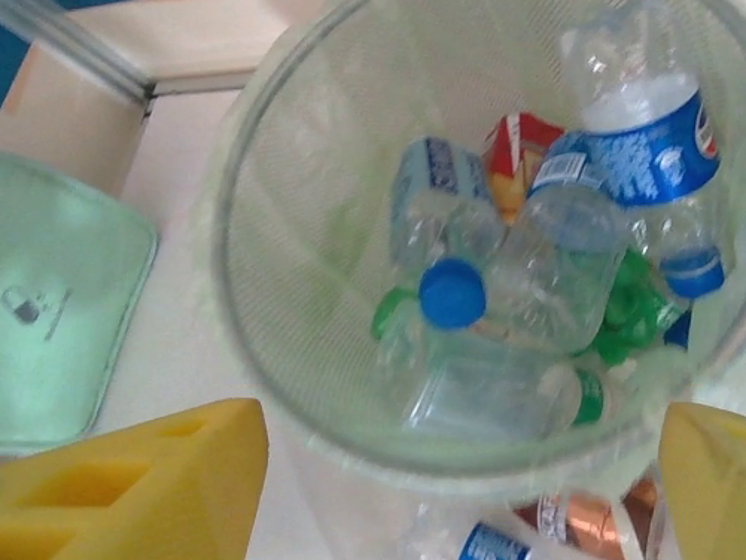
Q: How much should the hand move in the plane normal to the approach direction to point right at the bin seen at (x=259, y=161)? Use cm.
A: left: 10.8 cm / down: 4.0 cm
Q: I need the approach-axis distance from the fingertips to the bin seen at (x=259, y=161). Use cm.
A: around 22.4 cm
